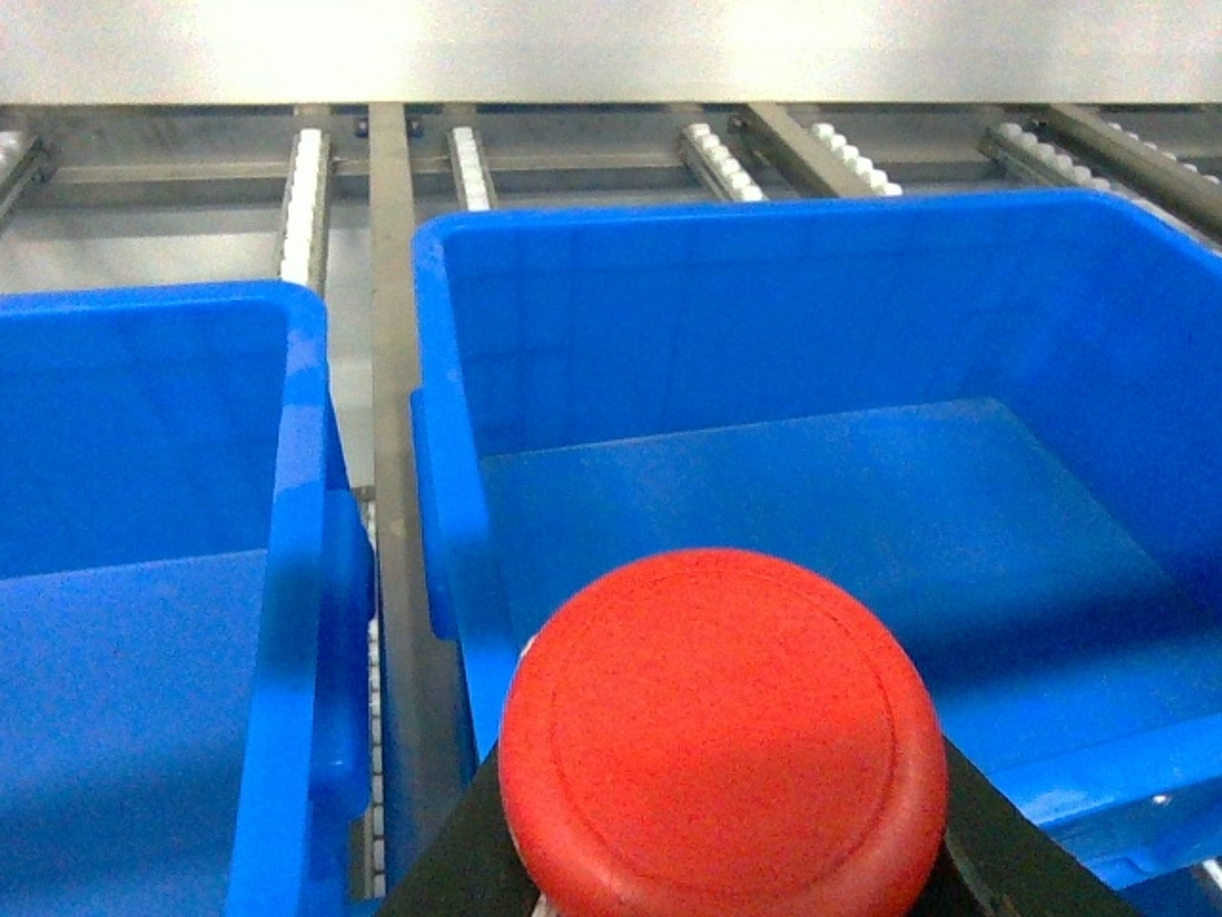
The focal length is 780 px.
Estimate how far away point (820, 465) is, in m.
0.51
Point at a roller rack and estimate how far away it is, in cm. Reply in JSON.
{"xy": [470, 161], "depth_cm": 83.8}
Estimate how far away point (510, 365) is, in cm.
43.2
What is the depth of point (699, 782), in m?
0.06
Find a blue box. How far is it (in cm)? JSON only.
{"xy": [802, 239], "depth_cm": 42.6}
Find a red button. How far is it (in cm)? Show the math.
Pixel: (724, 736)
Edge pixels: (501, 732), (940, 732)
Size in the image = 940 - 501 = 439 px
True size ≈ 3.8 cm
Distance from the camera = focal length * true size / size in the image = 780 * 3.8 / 439 = 6.8 cm
